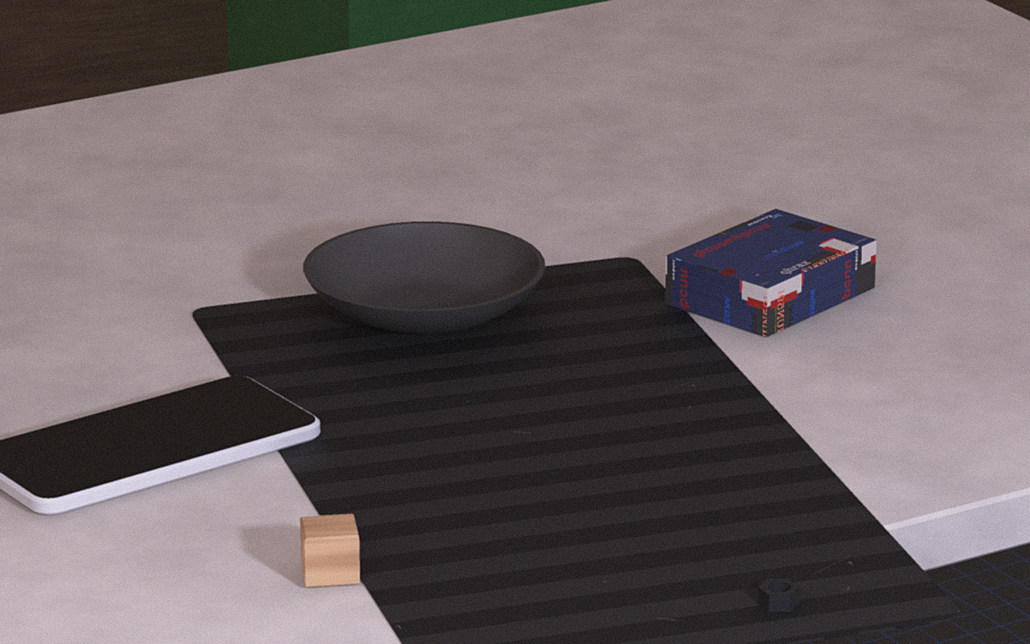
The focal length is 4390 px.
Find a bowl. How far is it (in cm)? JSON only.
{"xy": [424, 274], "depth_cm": 227.1}
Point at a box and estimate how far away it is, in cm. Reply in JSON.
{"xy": [770, 272], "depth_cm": 221.4}
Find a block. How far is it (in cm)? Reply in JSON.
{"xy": [329, 550], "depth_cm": 193.8}
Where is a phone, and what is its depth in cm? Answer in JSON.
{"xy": [149, 443], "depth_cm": 206.9}
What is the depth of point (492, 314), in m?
2.193
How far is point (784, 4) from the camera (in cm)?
269.9
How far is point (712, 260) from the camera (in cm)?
222.9
